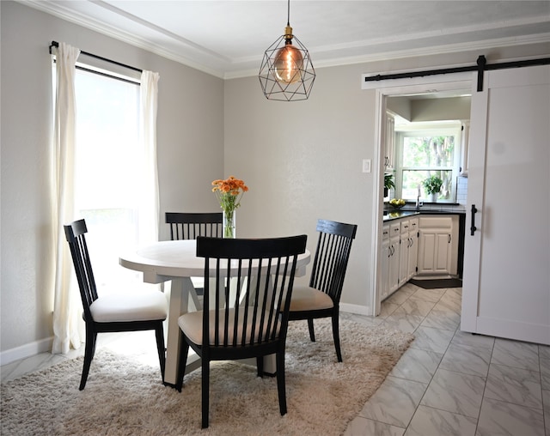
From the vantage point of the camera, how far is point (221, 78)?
192 inches

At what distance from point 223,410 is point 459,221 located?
4.53 metres

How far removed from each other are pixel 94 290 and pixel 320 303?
1.42 meters

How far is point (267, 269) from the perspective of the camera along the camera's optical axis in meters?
2.31

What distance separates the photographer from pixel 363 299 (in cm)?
427

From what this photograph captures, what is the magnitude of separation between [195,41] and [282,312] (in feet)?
8.72

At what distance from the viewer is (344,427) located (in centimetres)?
224

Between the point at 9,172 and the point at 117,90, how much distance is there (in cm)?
114

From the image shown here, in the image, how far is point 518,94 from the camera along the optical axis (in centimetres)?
346

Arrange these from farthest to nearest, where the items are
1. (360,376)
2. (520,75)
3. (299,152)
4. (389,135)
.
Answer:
(389,135) > (299,152) > (520,75) > (360,376)

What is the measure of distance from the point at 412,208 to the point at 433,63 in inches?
119

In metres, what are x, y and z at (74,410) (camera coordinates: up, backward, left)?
(-1.00, -2.33, 1.04)

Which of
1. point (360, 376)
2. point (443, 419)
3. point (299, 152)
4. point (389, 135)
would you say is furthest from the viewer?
point (389, 135)

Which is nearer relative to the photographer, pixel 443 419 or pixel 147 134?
pixel 443 419

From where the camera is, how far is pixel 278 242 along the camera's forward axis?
213cm

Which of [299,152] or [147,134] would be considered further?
[299,152]

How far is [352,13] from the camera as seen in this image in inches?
126

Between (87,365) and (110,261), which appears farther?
(110,261)

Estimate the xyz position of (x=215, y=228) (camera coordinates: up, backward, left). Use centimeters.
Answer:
(-10, -436, 58)

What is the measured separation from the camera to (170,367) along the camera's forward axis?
2.60 m

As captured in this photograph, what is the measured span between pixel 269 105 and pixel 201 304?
243cm

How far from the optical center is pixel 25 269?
3016 mm

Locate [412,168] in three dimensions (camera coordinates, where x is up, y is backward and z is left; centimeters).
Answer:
(75, -683, -207)
